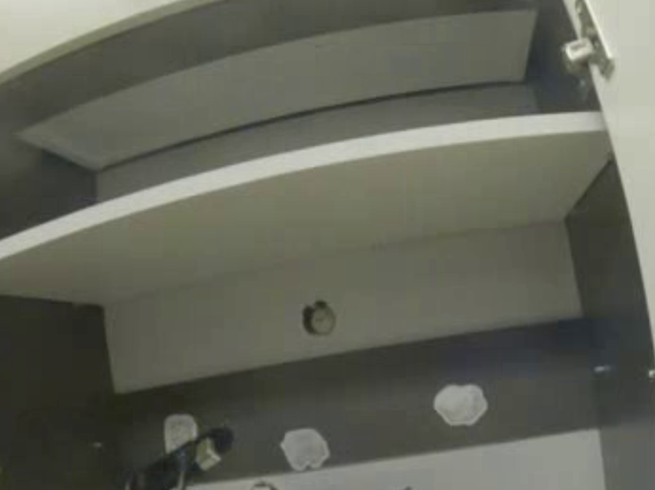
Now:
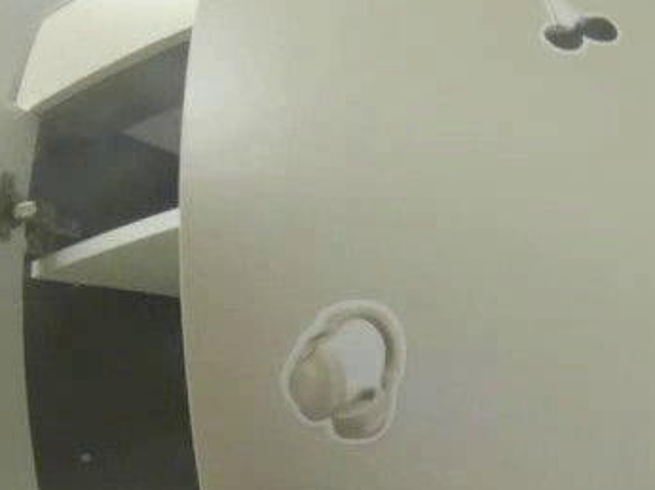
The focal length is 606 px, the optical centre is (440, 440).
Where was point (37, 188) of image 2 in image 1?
out of view
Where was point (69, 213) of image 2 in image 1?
out of view
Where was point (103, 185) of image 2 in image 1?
out of view
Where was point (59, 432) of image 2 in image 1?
out of view
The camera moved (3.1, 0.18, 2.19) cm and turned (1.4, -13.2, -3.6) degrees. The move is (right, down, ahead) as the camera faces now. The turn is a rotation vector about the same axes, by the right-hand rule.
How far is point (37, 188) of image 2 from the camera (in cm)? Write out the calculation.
Match in image 1: out of view, so can't triangulate
Depth by eye ~ 38.4 cm
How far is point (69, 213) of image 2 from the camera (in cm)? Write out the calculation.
Match in image 1: out of view, so can't triangulate
Depth by eye ~ 42.6 cm
